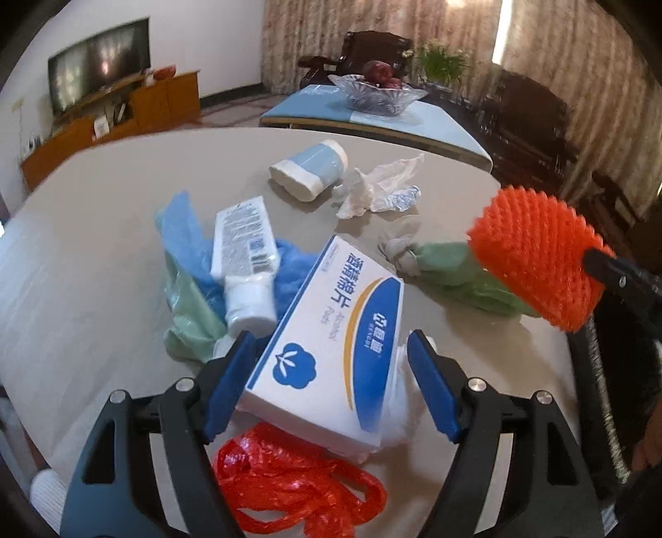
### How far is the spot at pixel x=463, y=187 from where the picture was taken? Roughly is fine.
0.35 meters

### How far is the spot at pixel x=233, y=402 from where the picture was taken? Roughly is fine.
0.08 meters

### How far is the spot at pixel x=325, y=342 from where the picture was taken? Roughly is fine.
0.10 meters

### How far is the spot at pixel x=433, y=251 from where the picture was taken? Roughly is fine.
0.19 meters

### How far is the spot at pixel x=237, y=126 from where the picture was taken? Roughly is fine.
1.90 meters

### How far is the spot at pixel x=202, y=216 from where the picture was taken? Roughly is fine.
0.25 meters

